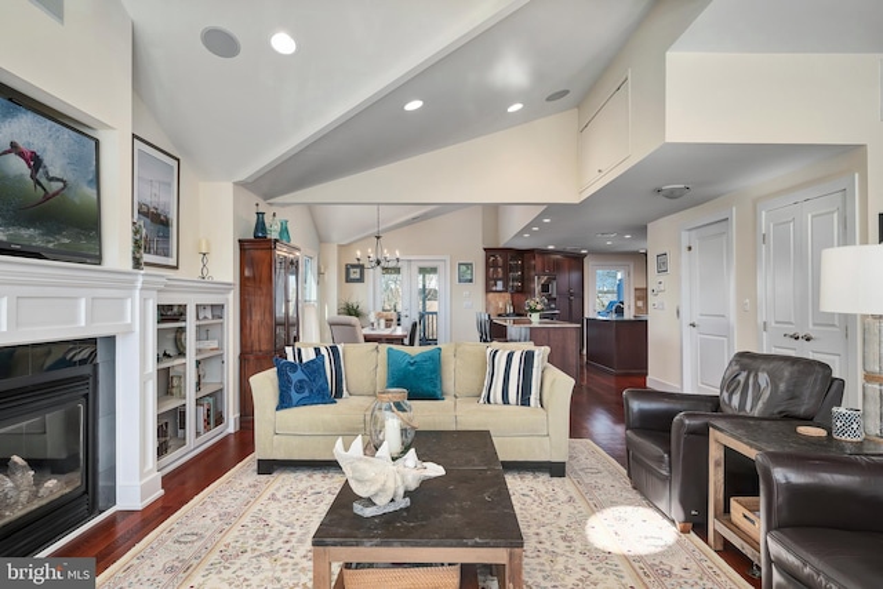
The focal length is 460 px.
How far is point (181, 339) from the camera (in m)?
3.631
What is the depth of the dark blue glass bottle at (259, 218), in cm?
468.0
